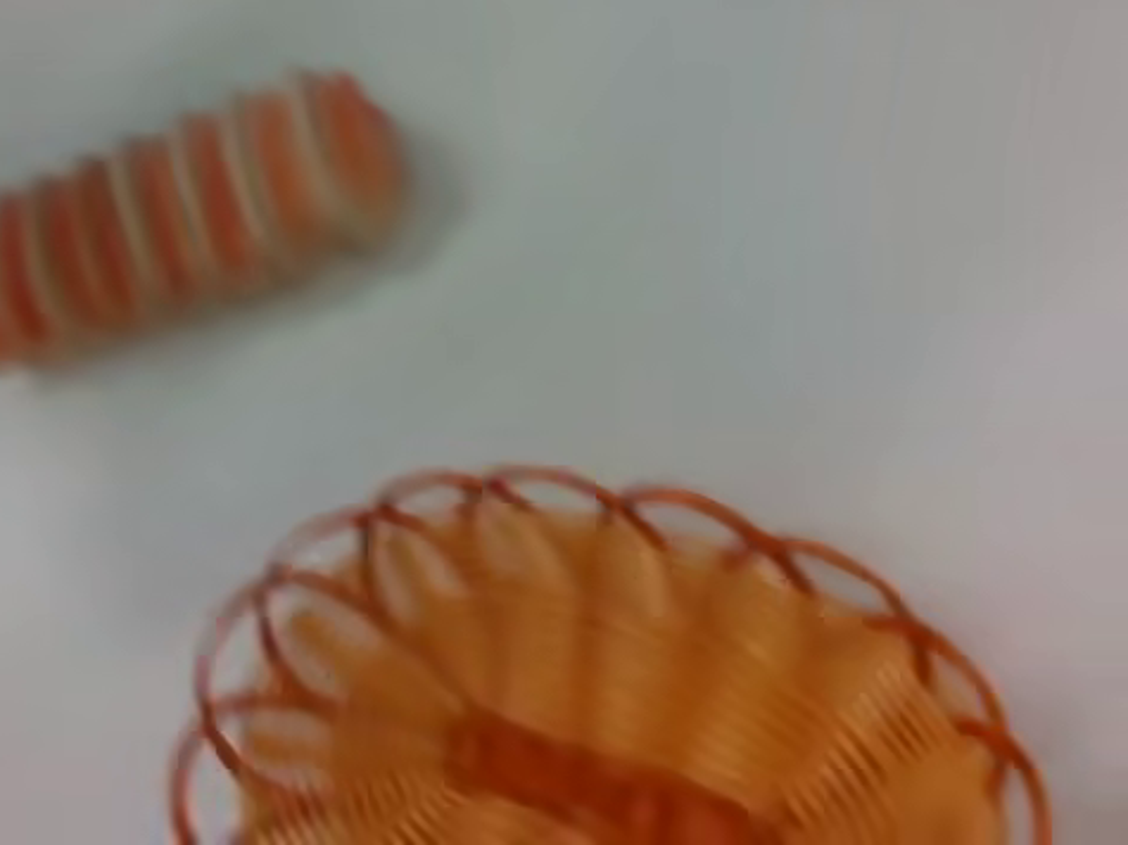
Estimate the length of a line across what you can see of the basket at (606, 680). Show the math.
True size ≈ 18.6 cm
Edge pixels: (205, 656), (965, 656)
Apparent size = 965 − 205 = 760 px
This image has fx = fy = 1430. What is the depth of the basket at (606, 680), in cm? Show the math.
Depth = focal length × true size / apparent size = 1430 × 18.6 / 760 = 35.0 cm
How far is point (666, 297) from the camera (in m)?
0.383
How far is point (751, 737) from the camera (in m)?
0.309
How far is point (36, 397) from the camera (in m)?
0.446
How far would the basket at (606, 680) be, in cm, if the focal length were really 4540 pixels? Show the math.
Depth = focal length × true size / apparent size = 4540 × 18.6 / 760 = 111.1 cm
